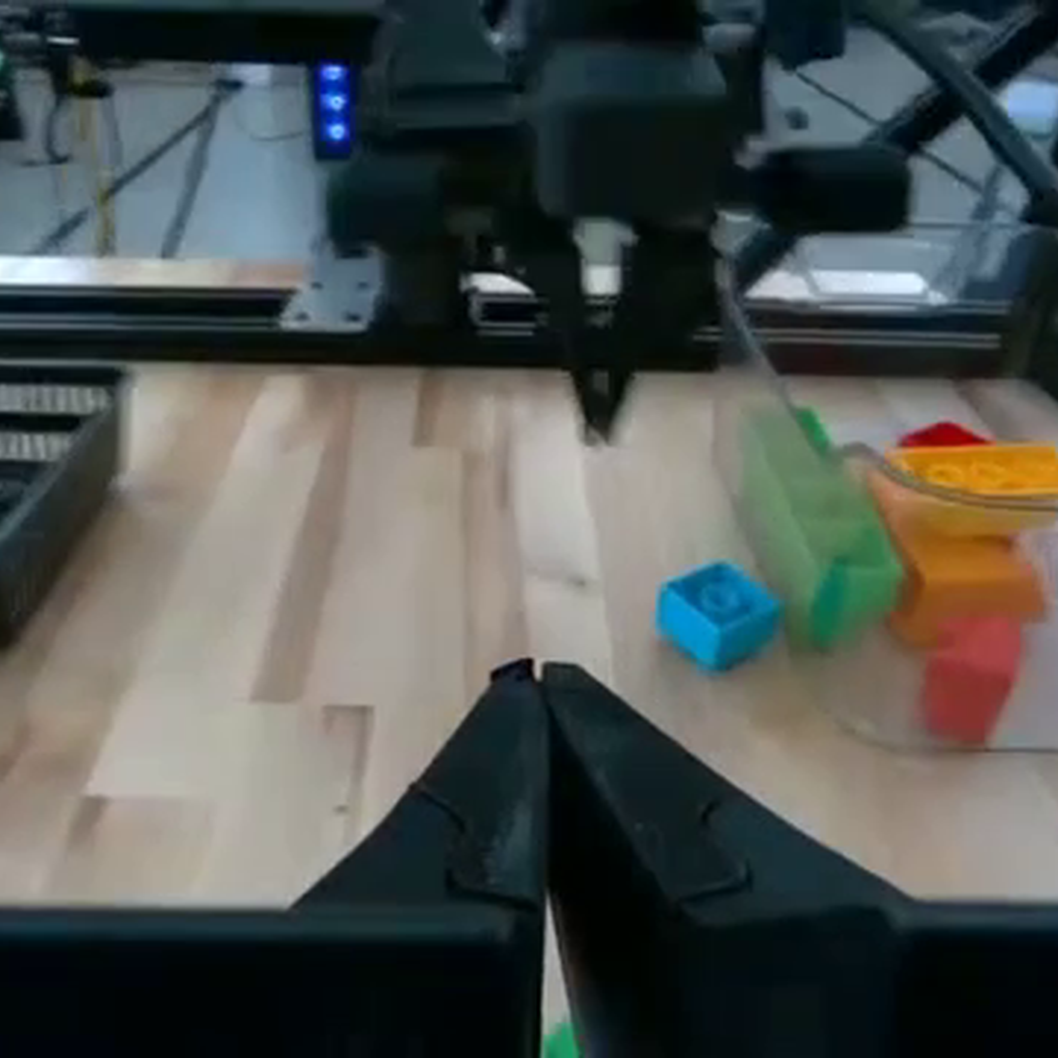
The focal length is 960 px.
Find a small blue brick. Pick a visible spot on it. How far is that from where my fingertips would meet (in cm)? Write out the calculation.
Where the fingertips would meet: at (540, 704), depth ≈ 11.0 cm
Small blue brick: at (715, 618), depth ≈ 34.8 cm
Forward = object depth − fingertip depth = 34.8 − 11.0 = 23.8 cm
Right of the fingertips ≈ 8.6 cm
Down from the fingertips ≈ 1.0 cm
Distance = √(forward² + right² + down²) = √(23.8² + 8.6² + 1.0²) = 25.3 cm
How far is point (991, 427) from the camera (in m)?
0.51
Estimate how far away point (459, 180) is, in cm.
32.0
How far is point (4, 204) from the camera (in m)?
3.76
